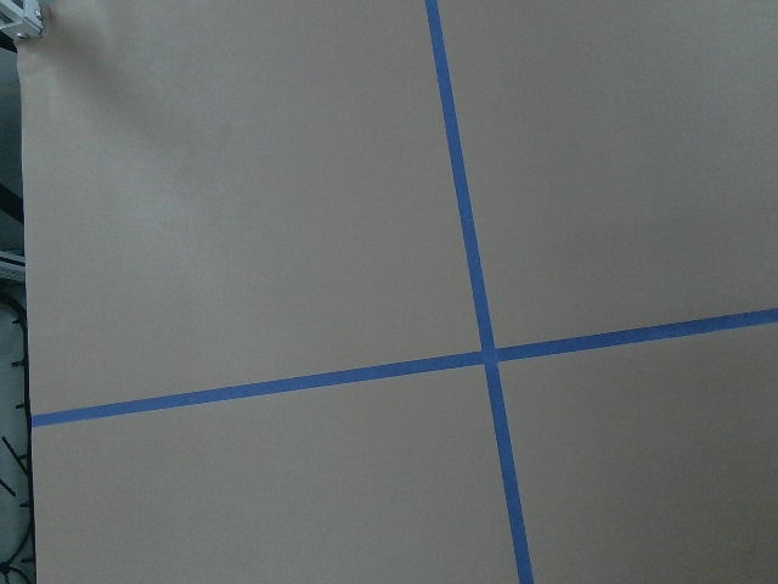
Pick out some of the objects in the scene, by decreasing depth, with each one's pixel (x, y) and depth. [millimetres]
1. blue tape: [467, 359]; 429 mm
2. blue tape: [509, 477]; 412 mm
3. blue tape: [750, 319]; 397 mm

